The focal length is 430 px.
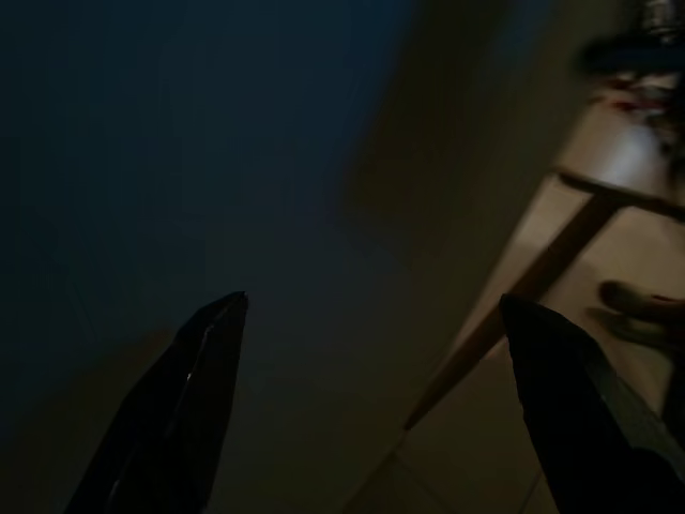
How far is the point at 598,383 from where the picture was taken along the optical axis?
7.0 centimetres

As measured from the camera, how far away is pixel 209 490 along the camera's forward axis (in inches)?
3.11

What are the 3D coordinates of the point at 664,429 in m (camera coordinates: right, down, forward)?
(0.047, 0.025, 0.063)

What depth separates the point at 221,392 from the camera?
0.088 m

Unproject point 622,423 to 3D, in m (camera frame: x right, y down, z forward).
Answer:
(0.042, 0.024, 0.064)

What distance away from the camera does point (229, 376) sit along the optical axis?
0.307ft

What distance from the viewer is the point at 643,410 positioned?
2.59 inches

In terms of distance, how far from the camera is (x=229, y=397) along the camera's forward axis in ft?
0.306

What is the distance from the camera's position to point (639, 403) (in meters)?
0.067

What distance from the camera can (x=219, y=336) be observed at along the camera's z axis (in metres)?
0.088

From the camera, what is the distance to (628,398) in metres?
0.067
